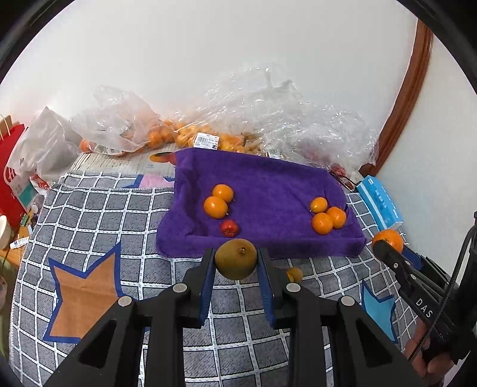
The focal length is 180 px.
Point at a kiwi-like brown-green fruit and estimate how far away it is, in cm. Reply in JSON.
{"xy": [235, 258], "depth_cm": 10.4}
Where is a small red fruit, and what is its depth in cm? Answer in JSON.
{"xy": [229, 227], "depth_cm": 25.3}
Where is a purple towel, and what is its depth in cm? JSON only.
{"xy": [269, 207], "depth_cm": 32.5}
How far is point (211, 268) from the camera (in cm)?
9.7
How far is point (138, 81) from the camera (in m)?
0.327
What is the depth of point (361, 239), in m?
0.281
